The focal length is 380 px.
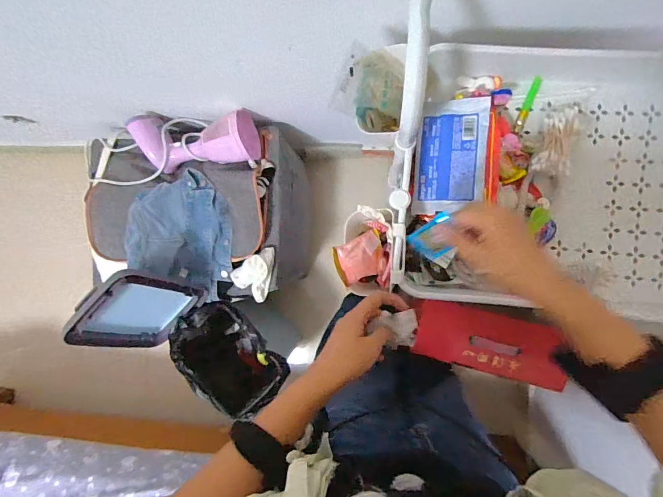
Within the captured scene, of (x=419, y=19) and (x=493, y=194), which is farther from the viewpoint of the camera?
(x=493, y=194)

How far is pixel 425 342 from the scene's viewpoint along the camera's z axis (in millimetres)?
857

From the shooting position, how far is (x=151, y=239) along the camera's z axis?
0.86m

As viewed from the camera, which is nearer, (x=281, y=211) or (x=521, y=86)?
(x=521, y=86)

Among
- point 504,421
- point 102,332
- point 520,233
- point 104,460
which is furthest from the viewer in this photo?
point 504,421

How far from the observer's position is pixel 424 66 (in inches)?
13.33

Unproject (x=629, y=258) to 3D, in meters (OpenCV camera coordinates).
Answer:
(0.380, 0.013, 0.478)

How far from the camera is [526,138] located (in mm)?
487

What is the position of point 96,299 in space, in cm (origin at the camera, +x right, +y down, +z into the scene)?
(-45.5, 10.0, 72.6)

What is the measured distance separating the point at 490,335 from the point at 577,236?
0.40 metres

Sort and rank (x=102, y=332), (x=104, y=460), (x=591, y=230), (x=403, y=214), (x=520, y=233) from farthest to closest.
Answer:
(x=104, y=460) > (x=102, y=332) > (x=591, y=230) > (x=403, y=214) > (x=520, y=233)

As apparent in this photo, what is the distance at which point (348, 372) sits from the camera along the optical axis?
347mm

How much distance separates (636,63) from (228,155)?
736 millimetres

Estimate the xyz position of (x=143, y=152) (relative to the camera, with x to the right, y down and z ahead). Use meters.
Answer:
(-0.456, -0.234, 0.911)

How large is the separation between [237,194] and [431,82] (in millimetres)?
527

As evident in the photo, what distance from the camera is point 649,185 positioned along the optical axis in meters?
0.47

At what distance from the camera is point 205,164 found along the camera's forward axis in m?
0.91

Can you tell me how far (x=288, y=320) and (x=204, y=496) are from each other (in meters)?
0.84

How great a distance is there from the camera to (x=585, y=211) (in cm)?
48.5

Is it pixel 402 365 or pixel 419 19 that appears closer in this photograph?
pixel 419 19

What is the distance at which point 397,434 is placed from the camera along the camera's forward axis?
487 millimetres

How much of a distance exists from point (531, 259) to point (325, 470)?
22.8 cm

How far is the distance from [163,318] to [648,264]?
0.95 meters
